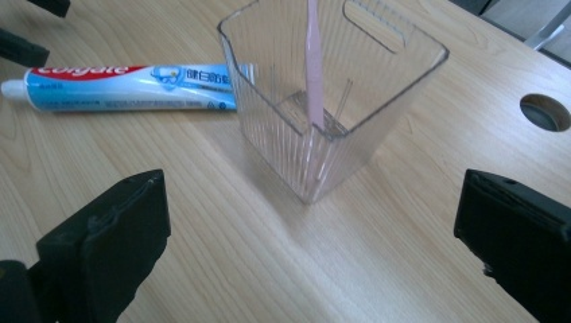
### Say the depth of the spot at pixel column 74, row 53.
310 millimeters

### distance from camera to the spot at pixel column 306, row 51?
206 millimeters

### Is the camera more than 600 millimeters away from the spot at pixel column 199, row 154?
No

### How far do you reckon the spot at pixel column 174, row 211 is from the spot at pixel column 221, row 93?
114 millimeters

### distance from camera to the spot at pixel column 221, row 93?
271 millimeters

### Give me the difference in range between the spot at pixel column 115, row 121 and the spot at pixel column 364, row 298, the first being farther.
63 millimeters

